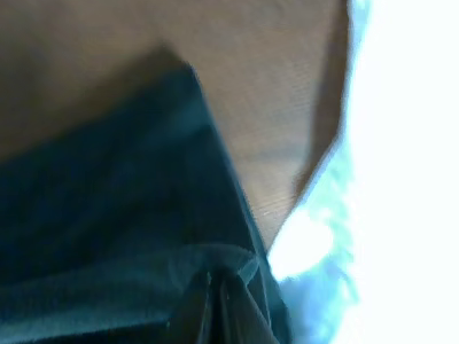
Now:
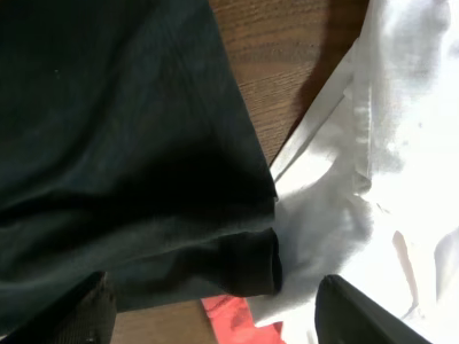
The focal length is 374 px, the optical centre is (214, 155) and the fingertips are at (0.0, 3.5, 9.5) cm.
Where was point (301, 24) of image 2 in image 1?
[291, 130]
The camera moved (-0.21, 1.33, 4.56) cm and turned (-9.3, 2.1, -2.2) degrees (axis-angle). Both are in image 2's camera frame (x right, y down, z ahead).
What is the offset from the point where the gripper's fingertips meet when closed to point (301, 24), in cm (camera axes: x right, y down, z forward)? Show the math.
Same point in image 1: (291, 130)
Lens distortion: small
Corrected for the turn = (291, 130) rotated by (9.3, -2.1, 2.2) degrees = (281, 71)
Disparity in y = 71 − 24 = 47 px
Pixels from centre = 71 − 155 = -84 px
Depth = (focal length × move down − pixels from centre × move ahead) / disparity = (374 × 1.33 − (-84) × 4.56) / 47 = (497.42 − (-383.04)) / 47 = 880.46 / 47 = 18.7 cm
Right of the camera = (x − centre x) × depth / focal length = (301 − 214) × 18.7 / 374 = 4.3 cm
Down from the camera = (y − centre y) × depth / focal length = (24 − 155) × 18.7 / 374 = -6.5 cm
From the fingertips = (right, down, depth) − fingertips = (4.3, -6.5, 18.7) − (0.0, 3.5, 9.5) = (4.3, -10.0, 9.2) cm
Is that point where the fingertips would close? no
